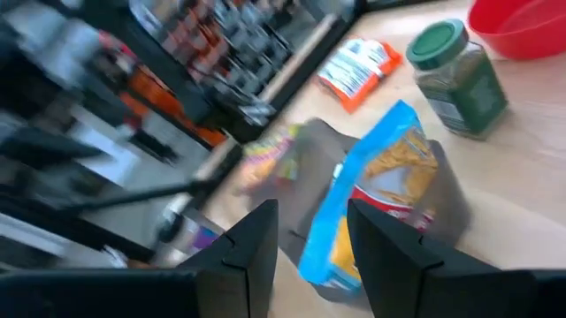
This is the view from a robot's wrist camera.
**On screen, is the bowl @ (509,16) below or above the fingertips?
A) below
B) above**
B

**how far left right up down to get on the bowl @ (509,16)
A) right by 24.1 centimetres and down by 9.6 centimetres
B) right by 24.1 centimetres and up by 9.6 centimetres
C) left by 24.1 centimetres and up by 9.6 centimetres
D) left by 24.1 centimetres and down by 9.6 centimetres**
B

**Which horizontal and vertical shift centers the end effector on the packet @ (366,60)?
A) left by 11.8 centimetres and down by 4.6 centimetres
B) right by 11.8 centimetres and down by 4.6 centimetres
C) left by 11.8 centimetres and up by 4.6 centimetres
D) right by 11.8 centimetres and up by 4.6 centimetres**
D

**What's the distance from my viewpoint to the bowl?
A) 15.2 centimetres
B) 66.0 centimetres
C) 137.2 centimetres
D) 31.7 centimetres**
D

